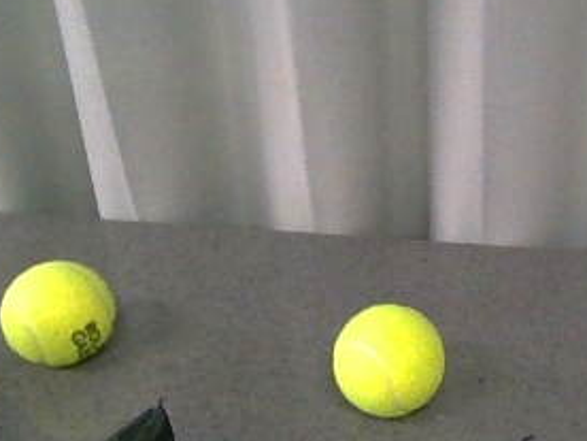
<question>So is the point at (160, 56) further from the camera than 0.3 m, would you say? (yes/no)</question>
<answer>yes</answer>
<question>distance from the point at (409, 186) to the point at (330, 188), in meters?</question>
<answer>~0.068 m</answer>
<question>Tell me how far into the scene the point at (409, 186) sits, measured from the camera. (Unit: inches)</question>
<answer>~28.7 in</answer>
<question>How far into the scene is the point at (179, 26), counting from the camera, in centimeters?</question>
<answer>~69.2 cm</answer>
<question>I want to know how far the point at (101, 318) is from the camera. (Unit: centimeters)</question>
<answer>~58.6 cm</answer>
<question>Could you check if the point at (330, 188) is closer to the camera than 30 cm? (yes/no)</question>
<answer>no</answer>
